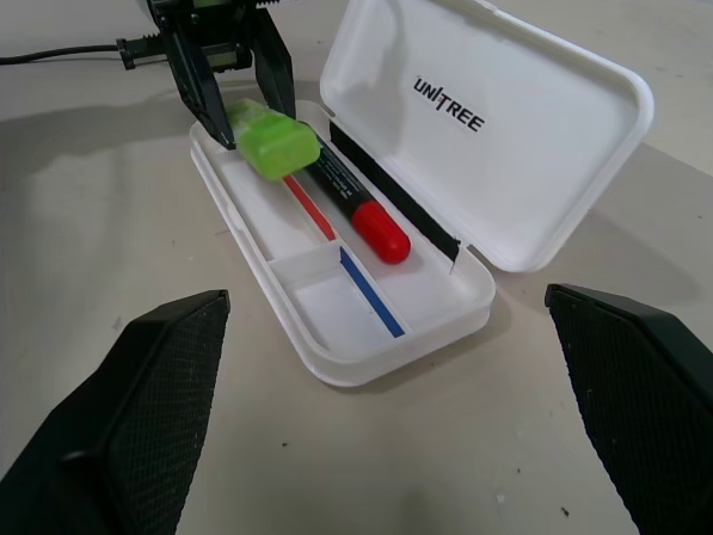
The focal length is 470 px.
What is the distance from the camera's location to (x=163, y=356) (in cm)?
7.0

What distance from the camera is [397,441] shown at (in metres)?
0.166

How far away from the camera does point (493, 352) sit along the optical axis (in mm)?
192

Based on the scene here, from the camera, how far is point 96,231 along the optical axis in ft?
0.807

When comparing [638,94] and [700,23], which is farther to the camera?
[700,23]

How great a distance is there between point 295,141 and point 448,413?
0.430ft

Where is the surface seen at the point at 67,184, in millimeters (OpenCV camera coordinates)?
(-172, -50, 276)

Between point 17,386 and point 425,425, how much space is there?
0.159 meters

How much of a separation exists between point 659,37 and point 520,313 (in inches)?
17.17

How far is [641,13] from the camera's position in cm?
52.2

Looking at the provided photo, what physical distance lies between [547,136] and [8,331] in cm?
24.6

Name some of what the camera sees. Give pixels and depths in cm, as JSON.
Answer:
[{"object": "red marker", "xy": [360, 213], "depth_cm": 22.8}]

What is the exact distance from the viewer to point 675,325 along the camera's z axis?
73mm

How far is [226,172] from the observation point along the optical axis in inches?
10.72

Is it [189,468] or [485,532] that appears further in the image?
[485,532]

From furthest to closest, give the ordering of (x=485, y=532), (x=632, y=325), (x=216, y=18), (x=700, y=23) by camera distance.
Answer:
(x=700, y=23) → (x=216, y=18) → (x=485, y=532) → (x=632, y=325)

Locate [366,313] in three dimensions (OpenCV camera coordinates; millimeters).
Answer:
(4, 19, 200)

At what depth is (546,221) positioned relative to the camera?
198 millimetres
